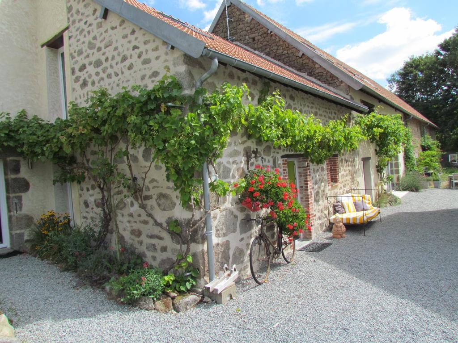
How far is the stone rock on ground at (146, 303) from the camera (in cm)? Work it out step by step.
Endpoints: (136, 304), (154, 304)
Real size ≈ 21.3 cm
Size in pixels = 154 - 136 = 18 px
Focal length ≈ 300 px
Distance from the camera = focal length * real size / size in pixels = 300 * 21.3 / 18 = 355.0 cm
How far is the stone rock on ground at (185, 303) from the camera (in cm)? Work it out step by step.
Endpoints: (172, 305), (201, 298)
Real size ≈ 35.4 cm
Size in pixels = sqrt((201 - 172)^2 + (305 - 298)^2) = 30 px
Distance from the camera = focal length * real size / size in pixels = 300 * 35.4 / 30 = 354.0 cm
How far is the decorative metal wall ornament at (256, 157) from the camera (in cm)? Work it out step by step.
Endpoints: (247, 150), (247, 171)
Real size ≈ 33.6 cm
Size in pixels = 171 - 150 = 21 px
Distance from the camera = focal length * real size / size in pixels = 300 * 33.6 / 21 = 480.0 cm
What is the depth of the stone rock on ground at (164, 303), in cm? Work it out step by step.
Endpoints: (154, 303), (172, 303)
Real size ≈ 21.8 cm
Size in pixels = 172 - 154 = 18 px
Distance from the camera = focal length * real size / size in pixels = 300 * 21.8 / 18 = 363.3 cm
